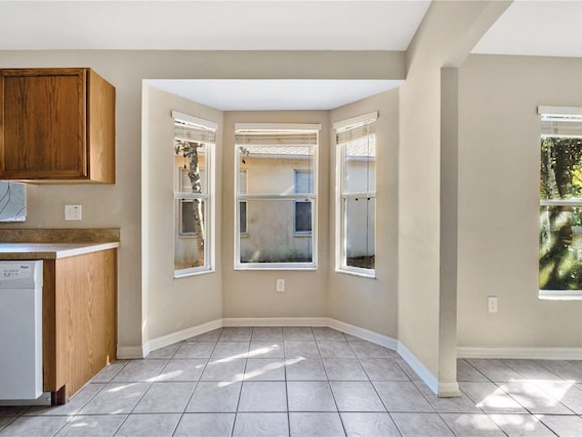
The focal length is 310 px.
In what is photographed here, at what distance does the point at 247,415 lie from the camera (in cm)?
171

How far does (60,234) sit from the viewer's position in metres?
2.42

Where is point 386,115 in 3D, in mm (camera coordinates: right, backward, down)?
(815, -2657, -876)

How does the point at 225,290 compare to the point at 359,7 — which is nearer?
the point at 359,7

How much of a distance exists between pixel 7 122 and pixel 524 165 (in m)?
3.74

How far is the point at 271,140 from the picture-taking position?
10.4 ft

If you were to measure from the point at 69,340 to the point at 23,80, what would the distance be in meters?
1.71

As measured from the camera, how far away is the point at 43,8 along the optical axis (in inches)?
80.4

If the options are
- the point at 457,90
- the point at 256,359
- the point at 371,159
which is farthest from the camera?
the point at 371,159

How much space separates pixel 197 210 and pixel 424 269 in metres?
2.06

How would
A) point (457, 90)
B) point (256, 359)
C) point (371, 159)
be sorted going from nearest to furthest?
point (457, 90) < point (256, 359) < point (371, 159)

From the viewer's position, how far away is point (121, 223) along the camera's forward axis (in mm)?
2446

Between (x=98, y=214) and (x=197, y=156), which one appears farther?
(x=197, y=156)

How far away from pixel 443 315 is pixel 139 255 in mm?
2208

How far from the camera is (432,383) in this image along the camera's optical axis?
1975 millimetres

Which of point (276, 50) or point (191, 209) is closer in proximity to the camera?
point (276, 50)

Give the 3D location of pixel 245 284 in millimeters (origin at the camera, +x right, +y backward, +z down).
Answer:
(-461, -3143, 667)

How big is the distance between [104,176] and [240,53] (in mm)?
1410

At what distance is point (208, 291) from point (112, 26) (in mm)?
2272

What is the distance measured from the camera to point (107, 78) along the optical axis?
2.43 m

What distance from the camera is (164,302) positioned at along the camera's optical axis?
267 cm

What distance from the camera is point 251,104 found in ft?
9.66

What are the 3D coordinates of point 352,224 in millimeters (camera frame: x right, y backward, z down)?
(599, -3020, 55)
